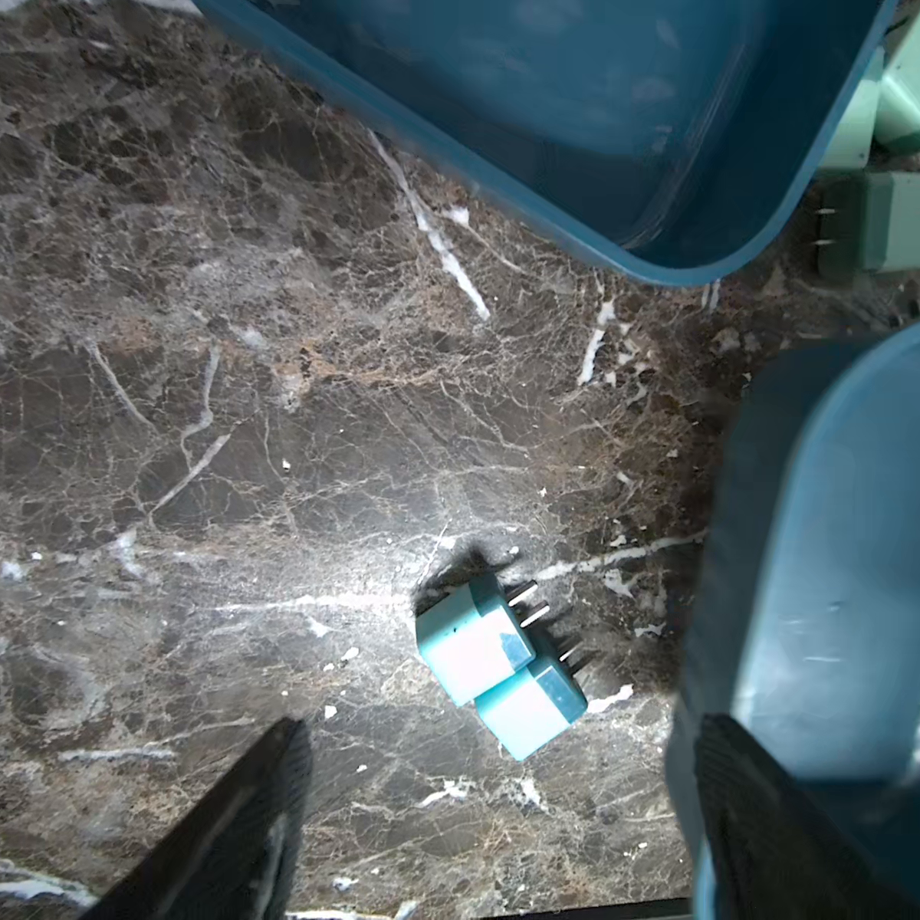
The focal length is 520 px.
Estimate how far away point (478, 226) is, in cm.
22.2
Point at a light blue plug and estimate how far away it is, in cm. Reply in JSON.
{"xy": [531, 707], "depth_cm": 24.8}
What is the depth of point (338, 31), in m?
0.197
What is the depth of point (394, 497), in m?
0.240
